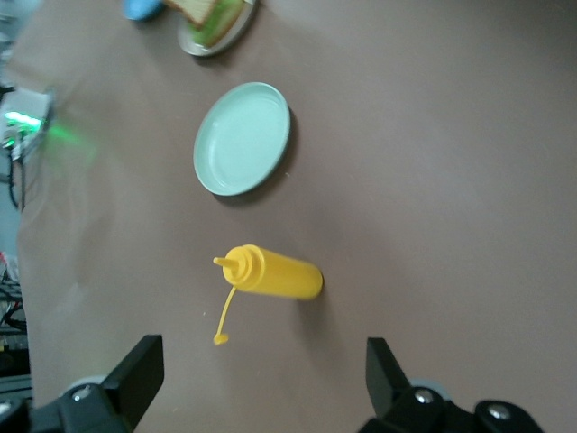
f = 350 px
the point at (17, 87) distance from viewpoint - 106.9 cm.
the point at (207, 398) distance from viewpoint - 51.0 cm.
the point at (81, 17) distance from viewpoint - 116.3 cm.
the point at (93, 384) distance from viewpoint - 11.0 cm.
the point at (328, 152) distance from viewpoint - 50.4 cm.
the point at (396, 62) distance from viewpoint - 48.2 cm.
